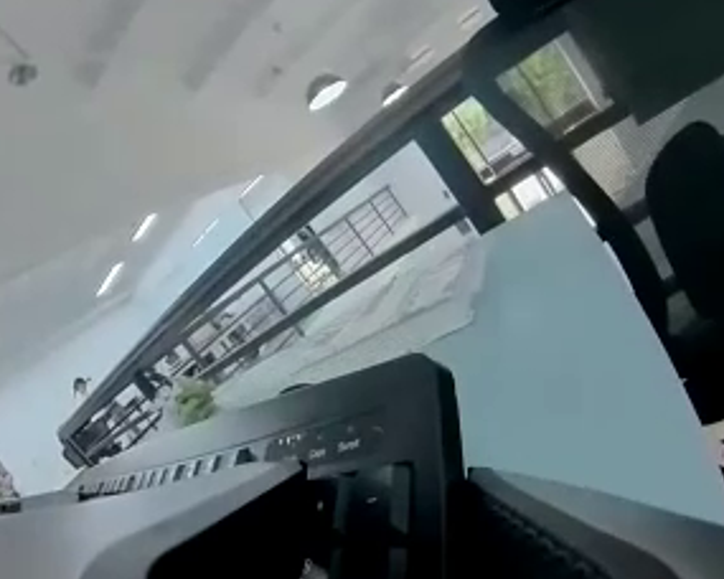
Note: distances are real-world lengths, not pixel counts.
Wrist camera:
The straight-line distance between the spot at 194,16 and the spot at 379,344 is 3924 mm.
From the spot at 638,39 to the spot at 499,346 it is 433 mm.
The distance between the lens and the spot at 638,39 is 353 mm.
The additional distance from the camera to the spot at 379,344, beyond the spot at 529,382, is 172 mm.
Measured point to point, the spot at 529,382 and the spot at 643,92 are 416 mm apart.
Relative to the camera, the spot at 499,346 sits at a depth of 274 mm.
The camera's distance to the spot at 194,16 comes out to 2922 mm.
